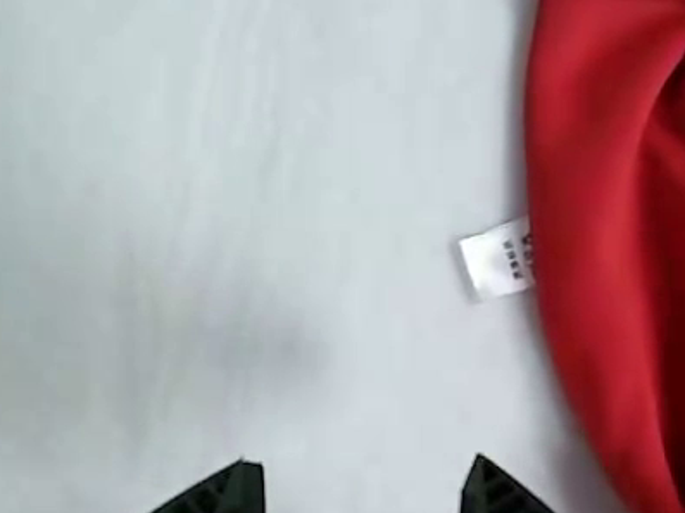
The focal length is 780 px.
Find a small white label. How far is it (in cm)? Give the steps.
Pixel: (496, 261)
Edge pixels: (461, 274), (532, 251)
Size in the image = sqrt((532 - 461)^2 + (274 - 251)^2) = 75 px
Real size ≈ 1.7 cm
Distance = focal length * real size / size in the image = 780 * 1.7 / 75 = 17.7 cm
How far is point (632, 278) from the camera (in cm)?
17.4
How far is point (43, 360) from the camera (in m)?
0.177
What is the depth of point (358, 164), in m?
0.179
